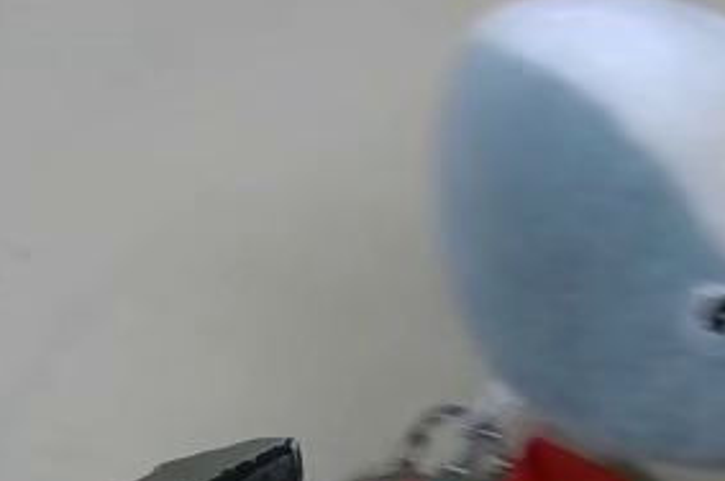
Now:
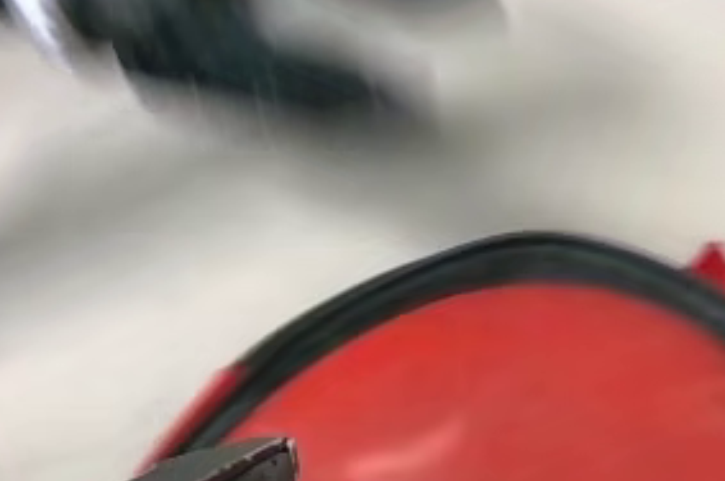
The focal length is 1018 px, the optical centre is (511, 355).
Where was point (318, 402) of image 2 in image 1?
out of view
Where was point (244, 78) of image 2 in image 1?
out of view
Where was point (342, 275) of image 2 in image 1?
out of view
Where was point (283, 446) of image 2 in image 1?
on the gripper
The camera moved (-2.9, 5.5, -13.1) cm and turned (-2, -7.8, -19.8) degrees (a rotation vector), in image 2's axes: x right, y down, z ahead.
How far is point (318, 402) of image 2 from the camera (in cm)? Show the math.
In image 1: out of view, so can't triangulate
Depth ≈ 28.3 cm
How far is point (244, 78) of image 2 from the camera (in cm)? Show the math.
In image 1: out of view, so can't triangulate
Depth ≈ 27.7 cm
